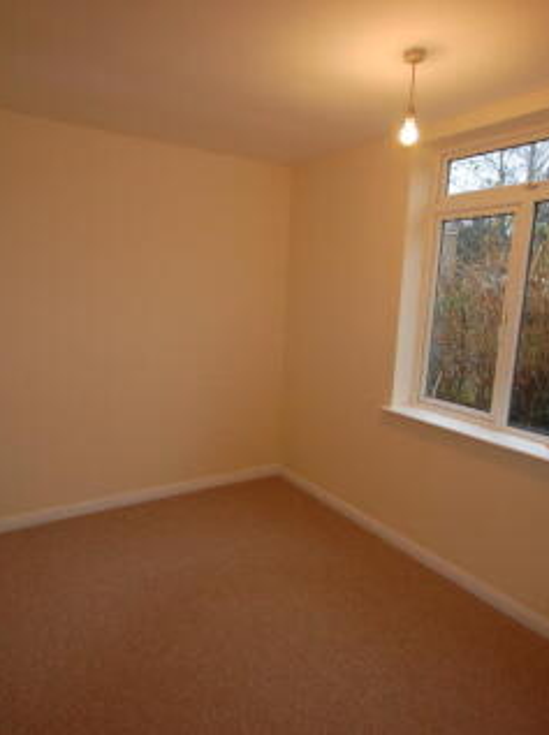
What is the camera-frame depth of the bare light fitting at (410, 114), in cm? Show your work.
Edges: (415, 45), (409, 147)
Physical size across the view: about 39.5 cm
Size in the image = sqrt((415 - 409)^2 + (147 - 45)^2) = 102 px
Focal length: about 460 px
Depth = focal length * physical size / size in the image = 460 * 39.5 / 102 = 178.1 cm
